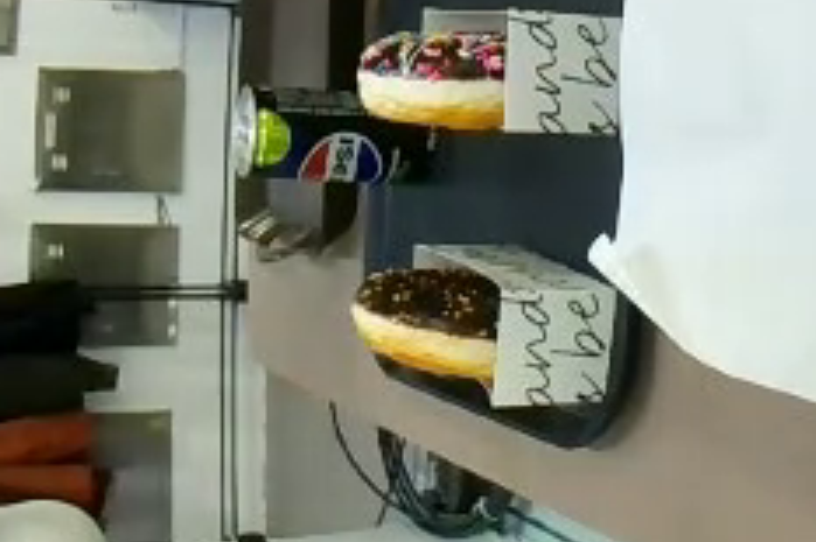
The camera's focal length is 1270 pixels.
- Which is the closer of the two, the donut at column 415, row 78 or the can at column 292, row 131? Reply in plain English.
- The donut at column 415, row 78 and the can at column 292, row 131 differ in depth, and the closer of them is the donut.
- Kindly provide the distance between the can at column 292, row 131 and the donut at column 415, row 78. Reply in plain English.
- The distance separating the can at column 292, row 131 and the donut at column 415, row 78 is roughly 6 in.
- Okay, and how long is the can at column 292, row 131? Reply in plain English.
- The span of the can at column 292, row 131 along its longest direction is 5 in.
